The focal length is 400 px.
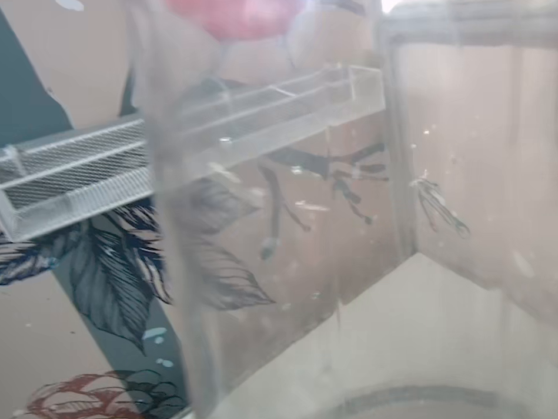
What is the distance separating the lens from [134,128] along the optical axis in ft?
1.725

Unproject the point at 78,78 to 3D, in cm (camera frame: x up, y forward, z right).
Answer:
(13.5, 52.8, -21.1)

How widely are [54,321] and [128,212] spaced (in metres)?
0.151

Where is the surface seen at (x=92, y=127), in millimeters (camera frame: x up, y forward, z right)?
(85, 531, -200)

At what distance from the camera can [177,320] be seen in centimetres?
65.2

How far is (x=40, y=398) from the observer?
0.597m

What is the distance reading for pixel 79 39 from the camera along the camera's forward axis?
20.48 inches

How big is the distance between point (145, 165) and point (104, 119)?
0.088 meters

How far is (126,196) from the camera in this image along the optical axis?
48.3cm

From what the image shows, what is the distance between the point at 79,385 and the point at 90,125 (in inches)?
12.62

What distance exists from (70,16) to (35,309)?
317 millimetres

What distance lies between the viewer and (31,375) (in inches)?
23.08

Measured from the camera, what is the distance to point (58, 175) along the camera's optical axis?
0.479 m

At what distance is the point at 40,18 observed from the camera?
1.651 ft

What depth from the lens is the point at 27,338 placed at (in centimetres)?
57.4

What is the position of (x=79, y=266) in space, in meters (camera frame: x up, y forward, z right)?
(-0.068, 0.578, -0.235)
